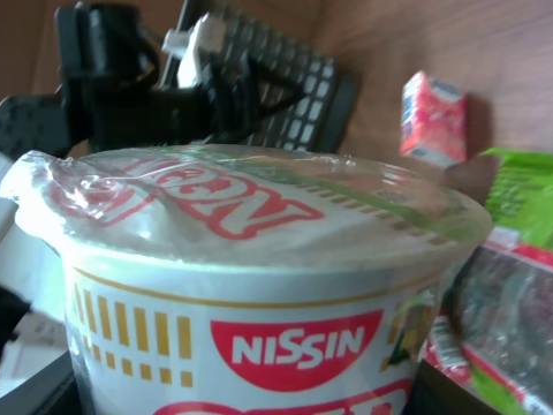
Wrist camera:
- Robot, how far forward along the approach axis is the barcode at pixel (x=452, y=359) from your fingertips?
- 11.0 centimeters.
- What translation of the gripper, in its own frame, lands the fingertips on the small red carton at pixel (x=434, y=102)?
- Right: 16.4 centimeters, up: 2.0 centimeters, forward: 25.9 centimeters.
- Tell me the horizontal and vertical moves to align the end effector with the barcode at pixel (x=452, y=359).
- Right: 13.7 centimeters, down: 12.2 centimeters.
